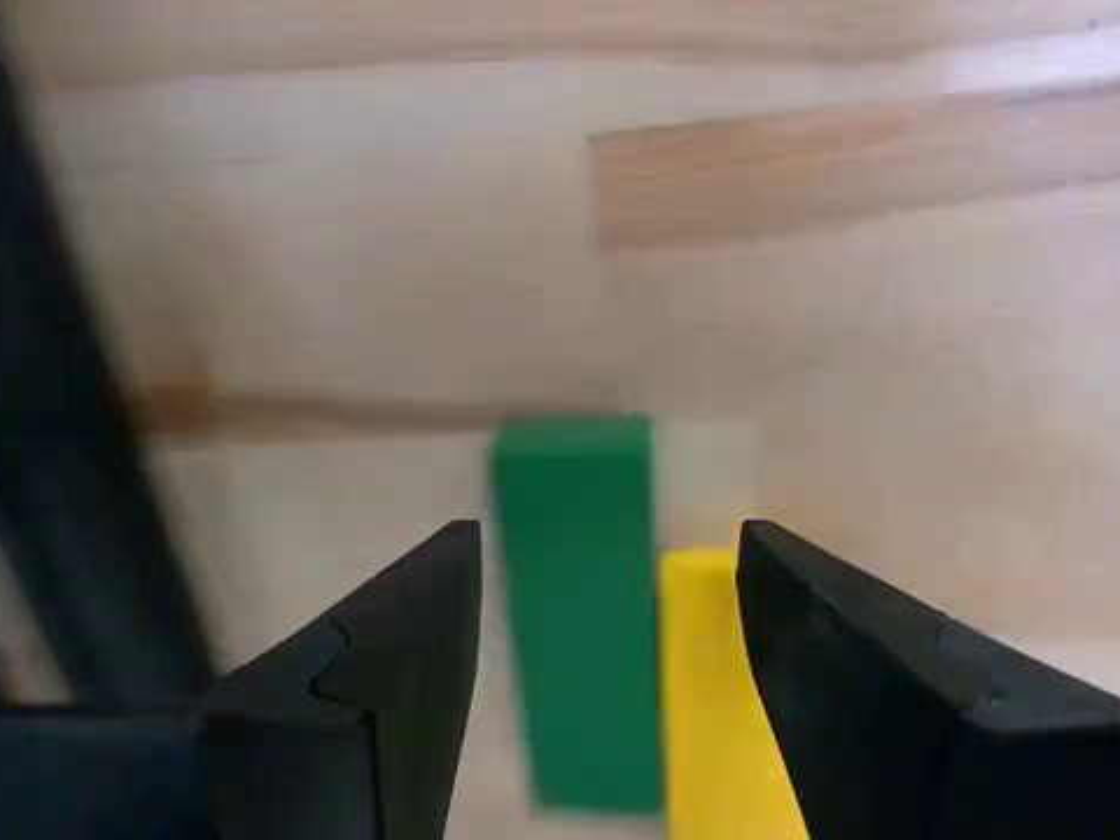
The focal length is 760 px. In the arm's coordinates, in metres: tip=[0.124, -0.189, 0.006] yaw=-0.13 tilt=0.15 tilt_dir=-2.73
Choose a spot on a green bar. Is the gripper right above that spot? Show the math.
Green bar: at (579, 610)
Going straight down, the gripper lands at: (623, 496)
Error right in the image ≈ -0.007 m
Error up in the image ≈ -0.024 m
Image right, in the arm's axes = (cos(yaw), sin(yaw)) = (cos(-0.13), sin(-0.13)) = (0.992, -0.130)
Image up, in the arm's axes = (-sin(yaw), cos(yaw)) = (0.130, 0.992)
Move = error right * image right + error up * image up = -0.007 * (0.992, -0.130) + (-0.024) * (0.130, 0.992) = (-0.010, -0.023) m
Target = tip + move = (0.124, -0.189) + (-0.010, -0.023) = (0.114, -0.212) m
Distance to move = sqrt((-0.010)^2 + (-0.023)^2) = 0.025 m
Lined up (within 0.02 m)? 0.025 >= 0.02, so no
